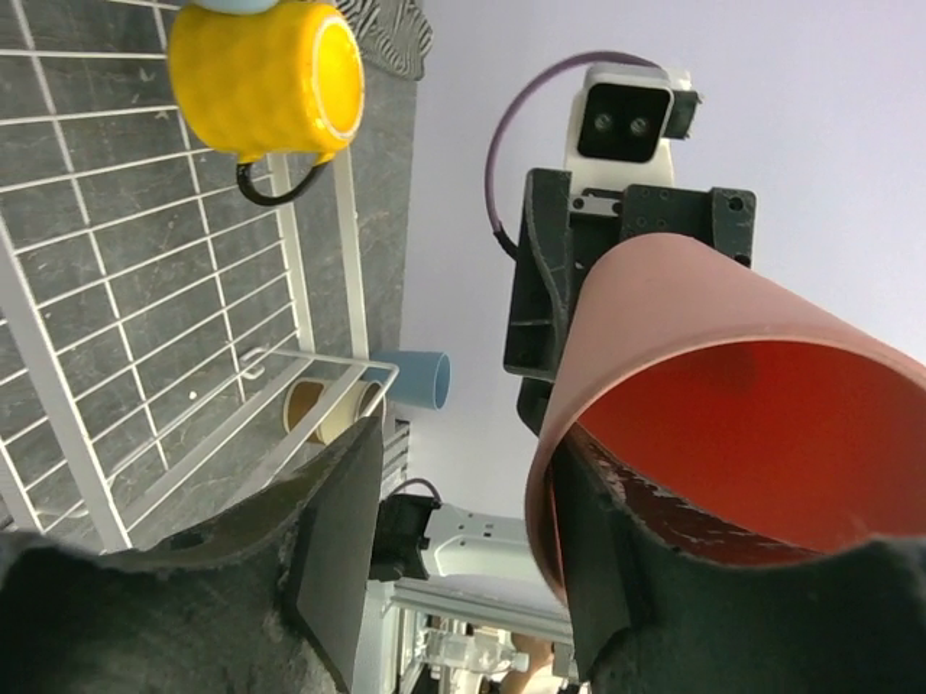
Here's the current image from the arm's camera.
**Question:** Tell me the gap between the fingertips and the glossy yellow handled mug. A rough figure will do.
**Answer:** around 26 cm

